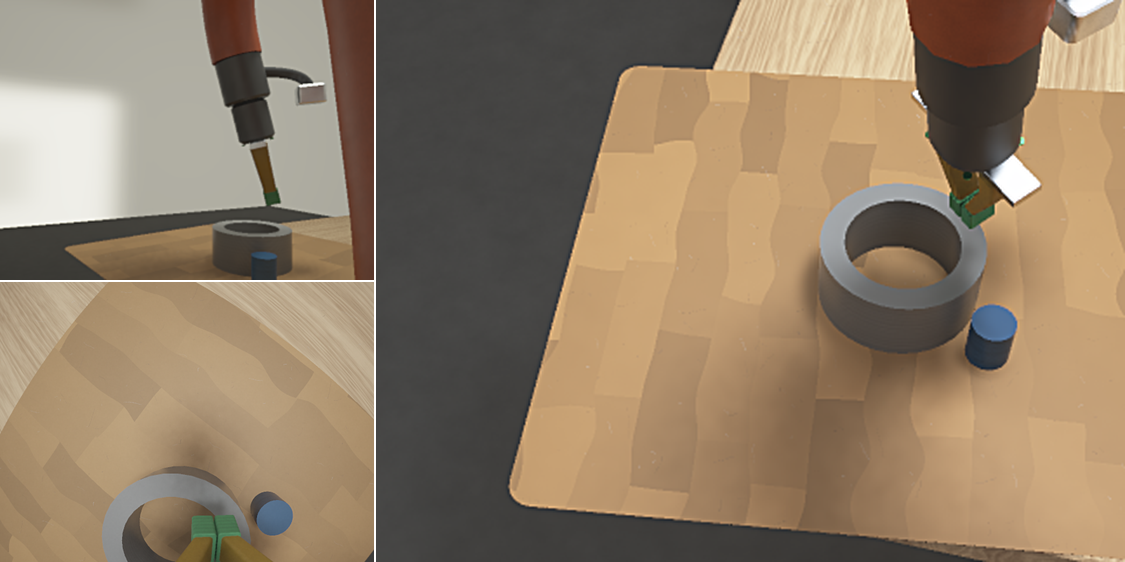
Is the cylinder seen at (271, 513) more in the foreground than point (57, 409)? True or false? true
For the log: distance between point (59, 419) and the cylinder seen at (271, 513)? ~210 mm
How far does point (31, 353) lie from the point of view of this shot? I'd estimate 235 mm.
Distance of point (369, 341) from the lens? About 201 mm.
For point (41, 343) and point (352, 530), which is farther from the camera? Farther: point (41, 343)
